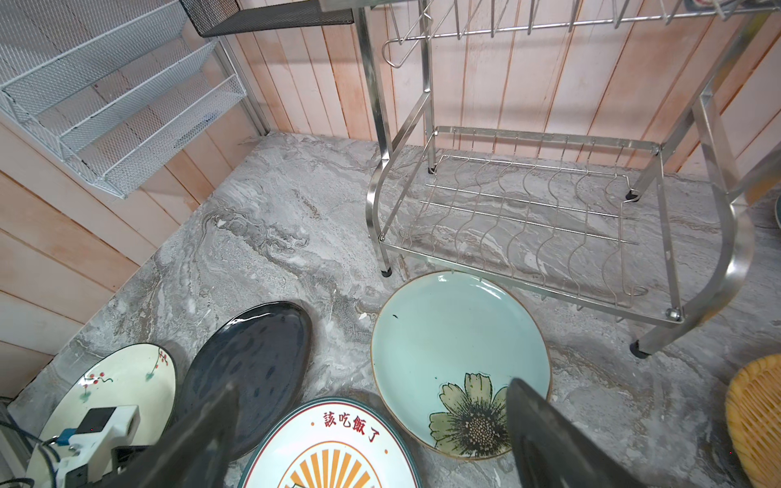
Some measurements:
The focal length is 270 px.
Would a gripper entering from the left border of the photo reach the steel dish rack at pixel [549, 241] sooner than one entering from the right border?
[1] yes [2] no
[2] no
Suppose the image is mirrored so that its top and bottom trade places. Is the steel dish rack at pixel [549, 241] then on the left or right side?
[1] left [2] right
[2] right
